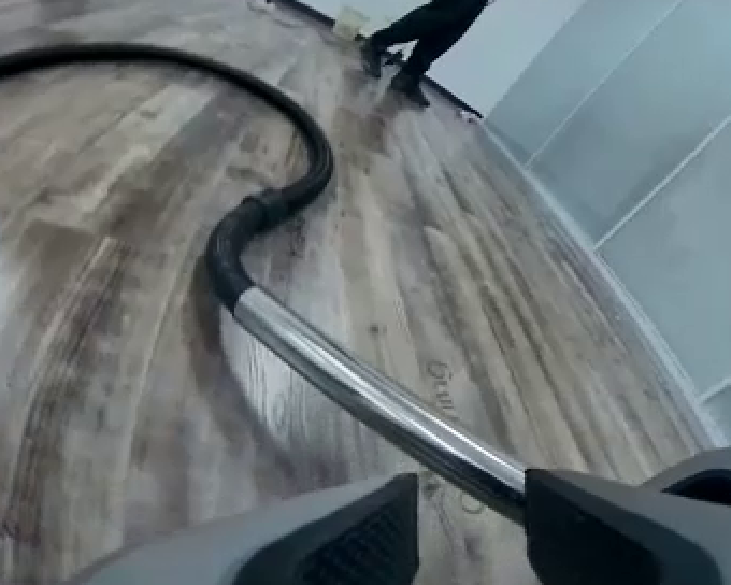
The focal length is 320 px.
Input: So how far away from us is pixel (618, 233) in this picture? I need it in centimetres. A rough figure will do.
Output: 157 cm
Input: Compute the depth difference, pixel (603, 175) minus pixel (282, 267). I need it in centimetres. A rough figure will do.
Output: 133 cm
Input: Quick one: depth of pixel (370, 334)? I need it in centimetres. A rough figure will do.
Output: 41 cm
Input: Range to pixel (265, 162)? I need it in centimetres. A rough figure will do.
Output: 57 cm
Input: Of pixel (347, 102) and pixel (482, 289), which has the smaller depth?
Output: Pixel (482, 289)
